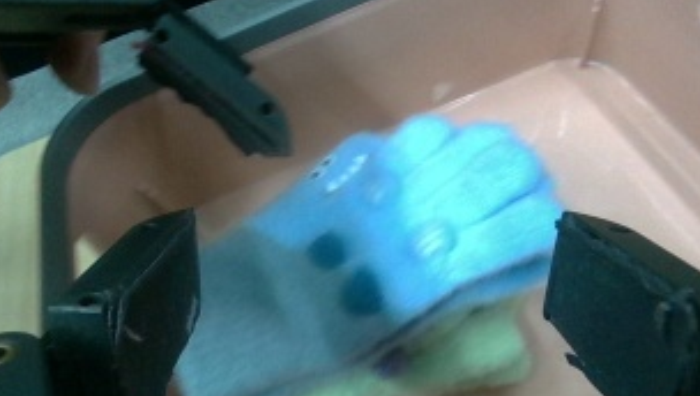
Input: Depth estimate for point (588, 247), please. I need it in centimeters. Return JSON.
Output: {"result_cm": 8.5}
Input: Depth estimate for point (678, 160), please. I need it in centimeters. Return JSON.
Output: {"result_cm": 23.0}
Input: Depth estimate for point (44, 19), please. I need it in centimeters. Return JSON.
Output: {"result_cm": 10.2}
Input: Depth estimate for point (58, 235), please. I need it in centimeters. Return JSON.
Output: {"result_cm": 17.4}
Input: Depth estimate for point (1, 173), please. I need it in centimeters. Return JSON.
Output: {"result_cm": 30.5}
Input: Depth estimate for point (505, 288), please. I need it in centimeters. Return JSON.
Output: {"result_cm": 14.9}
